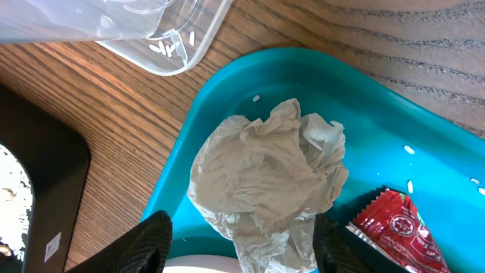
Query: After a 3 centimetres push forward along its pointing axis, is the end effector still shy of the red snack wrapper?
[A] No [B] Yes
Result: [A]
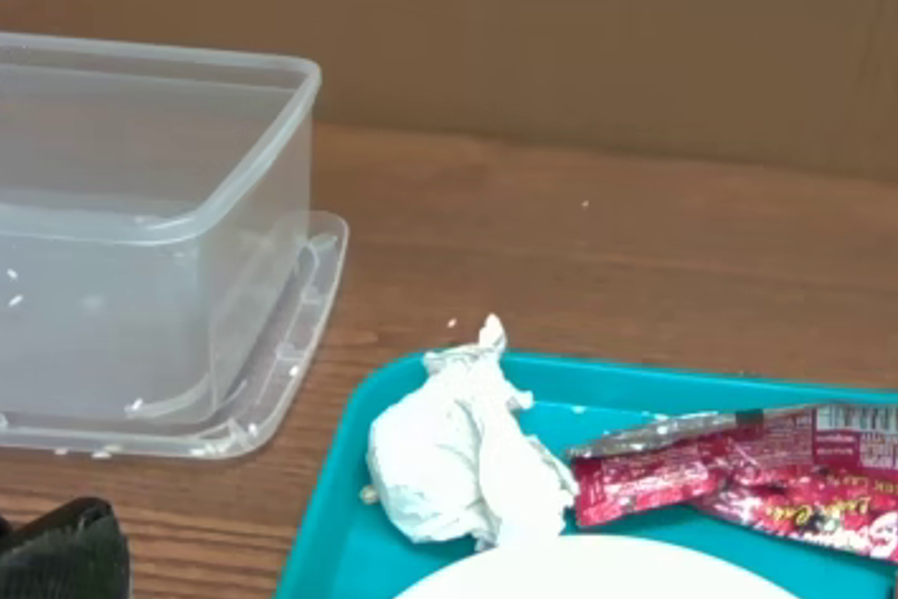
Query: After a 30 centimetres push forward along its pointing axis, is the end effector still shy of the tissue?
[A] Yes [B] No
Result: [B]
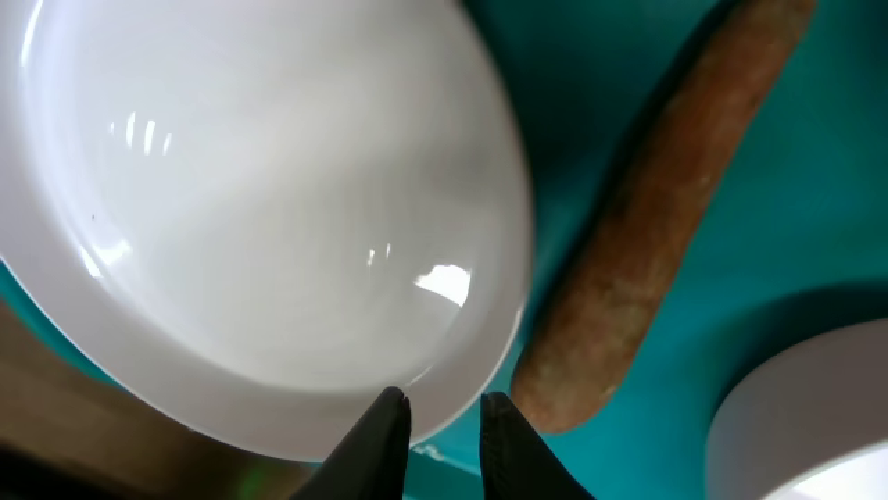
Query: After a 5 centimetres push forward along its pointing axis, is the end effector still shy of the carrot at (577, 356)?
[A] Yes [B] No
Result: [B]
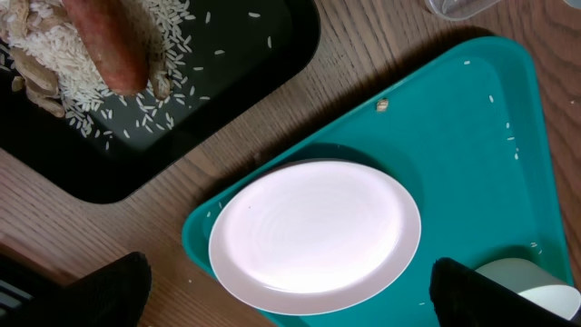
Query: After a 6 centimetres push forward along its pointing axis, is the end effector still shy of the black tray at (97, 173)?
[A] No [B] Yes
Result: [B]
